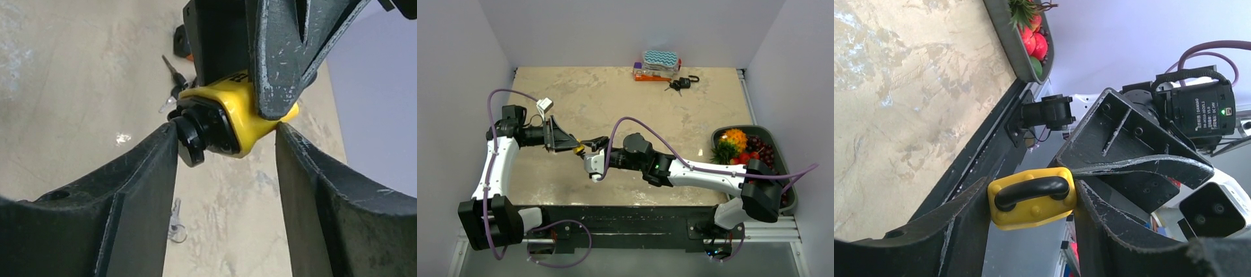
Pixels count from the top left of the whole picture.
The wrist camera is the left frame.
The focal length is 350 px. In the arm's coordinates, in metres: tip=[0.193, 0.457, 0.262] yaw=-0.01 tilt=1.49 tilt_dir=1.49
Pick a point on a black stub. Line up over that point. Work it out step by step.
Black stub: at (191, 137)
Spot straight below the gripper: (225, 129)
Gap right in the image ≈ -0.015 m
Gap up in the image ≈ -0.008 m
Image right, in the arm's axes = (cos(yaw), sin(yaw)) = (cos(-0.01), sin(-0.01)) = (1.000, -0.010)
Image up, in the arm's axes = (-sin(yaw), cos(yaw)) = (0.010, 1.000)
Move = gap right × image right + gap up × image up = -0.015 × (1.000, -0.010) + (-0.008) × (0.010, 1.000) = (-0.015, -0.008) m
New position = tip + move = (0.193, 0.457) + (-0.015, -0.008) = (0.178, 0.449) m
Length of the move = √((-0.015)² + (-0.008)²) = 0.017 m
Lined up to begin with (within 0.02 m)? 0.017 < 0.02, so yes
